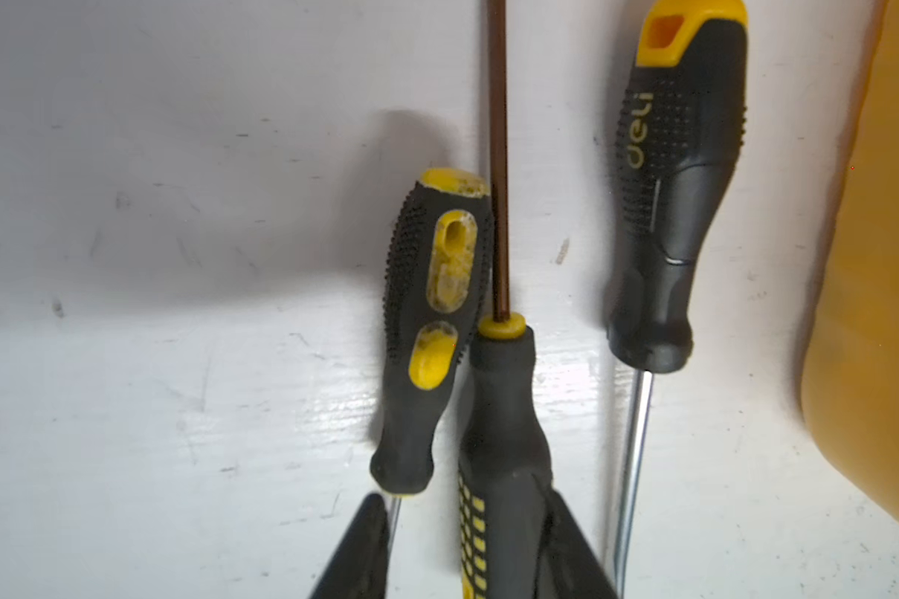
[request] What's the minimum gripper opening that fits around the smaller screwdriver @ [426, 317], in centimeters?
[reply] 2.2 cm
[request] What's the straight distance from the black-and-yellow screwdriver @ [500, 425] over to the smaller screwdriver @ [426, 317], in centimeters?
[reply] 3.8 cm
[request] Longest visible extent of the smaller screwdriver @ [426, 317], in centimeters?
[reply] 8.3 cm
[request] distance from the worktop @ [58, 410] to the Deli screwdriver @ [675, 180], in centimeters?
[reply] 16.4 cm
